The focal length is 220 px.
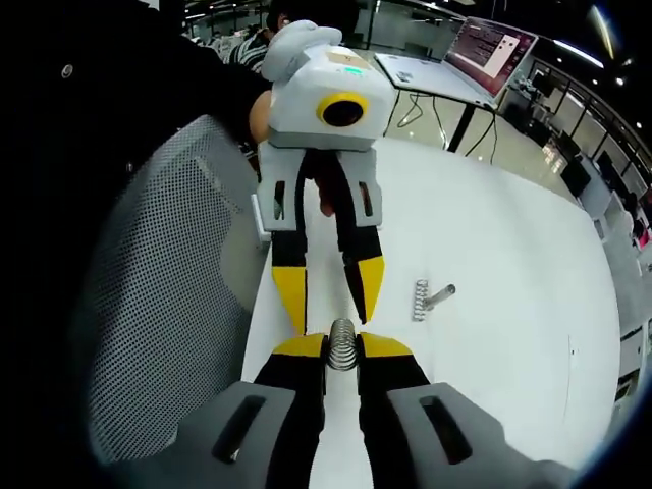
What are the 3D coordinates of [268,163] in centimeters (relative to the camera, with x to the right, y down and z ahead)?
(-4.2, -4.9, 12.6)

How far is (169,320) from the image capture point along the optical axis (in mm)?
149

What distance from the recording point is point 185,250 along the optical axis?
177 millimetres

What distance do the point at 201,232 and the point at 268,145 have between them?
0.13 meters

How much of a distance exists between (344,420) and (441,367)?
12.5 cm

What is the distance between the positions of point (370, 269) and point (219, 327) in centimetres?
18.9

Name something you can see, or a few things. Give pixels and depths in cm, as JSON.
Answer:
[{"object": "coil", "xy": [343, 339], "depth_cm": 11.1}]

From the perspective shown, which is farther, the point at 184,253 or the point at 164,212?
the point at 184,253

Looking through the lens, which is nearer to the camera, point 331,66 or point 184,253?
point 331,66

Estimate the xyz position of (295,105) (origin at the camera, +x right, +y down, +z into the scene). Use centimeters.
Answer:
(-1.9, -6.7, 9.1)

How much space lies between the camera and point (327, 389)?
185 millimetres

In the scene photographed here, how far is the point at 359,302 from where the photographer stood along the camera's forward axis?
151 mm

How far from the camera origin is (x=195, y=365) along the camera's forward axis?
162 millimetres

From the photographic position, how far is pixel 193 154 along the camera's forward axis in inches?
6.69

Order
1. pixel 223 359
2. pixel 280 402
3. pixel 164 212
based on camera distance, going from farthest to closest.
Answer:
pixel 223 359 → pixel 164 212 → pixel 280 402

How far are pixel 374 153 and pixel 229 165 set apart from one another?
17.3 cm

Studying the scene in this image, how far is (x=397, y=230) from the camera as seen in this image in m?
0.30

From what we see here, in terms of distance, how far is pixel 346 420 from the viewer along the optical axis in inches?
6.54
